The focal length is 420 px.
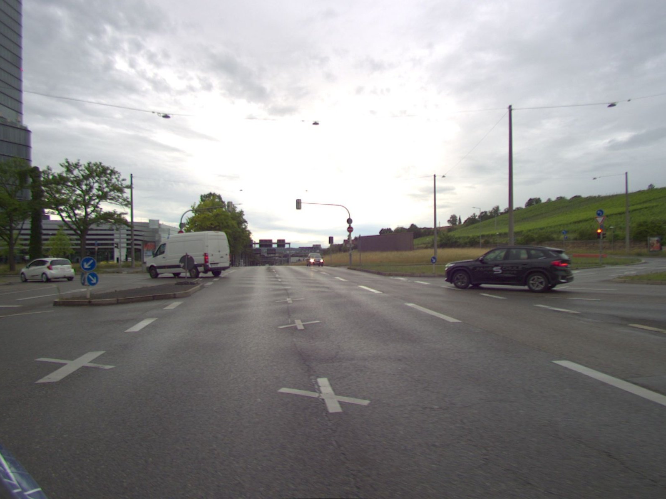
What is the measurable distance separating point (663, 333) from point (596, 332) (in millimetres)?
1086

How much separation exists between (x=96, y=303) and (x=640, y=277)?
20.7 metres

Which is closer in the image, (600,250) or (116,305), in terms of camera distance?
(116,305)

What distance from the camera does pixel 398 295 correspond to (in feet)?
43.5

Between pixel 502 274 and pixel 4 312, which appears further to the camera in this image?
pixel 502 274

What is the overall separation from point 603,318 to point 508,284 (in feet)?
20.2

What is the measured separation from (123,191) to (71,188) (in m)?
6.96

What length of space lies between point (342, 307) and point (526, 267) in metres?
7.66

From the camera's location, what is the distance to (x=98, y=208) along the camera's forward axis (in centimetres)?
5086

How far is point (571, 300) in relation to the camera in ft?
39.2

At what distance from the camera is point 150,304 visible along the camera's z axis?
11.8m

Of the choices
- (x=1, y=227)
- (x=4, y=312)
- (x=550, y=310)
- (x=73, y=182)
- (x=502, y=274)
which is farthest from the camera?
(x=1, y=227)

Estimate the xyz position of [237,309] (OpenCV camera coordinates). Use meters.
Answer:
(-2.40, 1.46, 10.41)

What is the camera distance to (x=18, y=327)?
28.8 ft

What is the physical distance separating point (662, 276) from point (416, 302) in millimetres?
13227

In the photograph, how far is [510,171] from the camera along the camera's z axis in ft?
101

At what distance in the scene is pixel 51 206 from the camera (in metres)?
42.2

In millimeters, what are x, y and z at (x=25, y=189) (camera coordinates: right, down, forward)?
(-37742, -7118, 50488)

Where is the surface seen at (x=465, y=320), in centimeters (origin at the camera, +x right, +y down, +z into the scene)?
(273, 142, 858)

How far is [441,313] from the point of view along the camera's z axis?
9.50 meters

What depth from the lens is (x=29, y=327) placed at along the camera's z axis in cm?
850

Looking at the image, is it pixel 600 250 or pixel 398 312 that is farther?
pixel 600 250

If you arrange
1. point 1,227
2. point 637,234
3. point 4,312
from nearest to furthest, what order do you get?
point 4,312
point 1,227
point 637,234
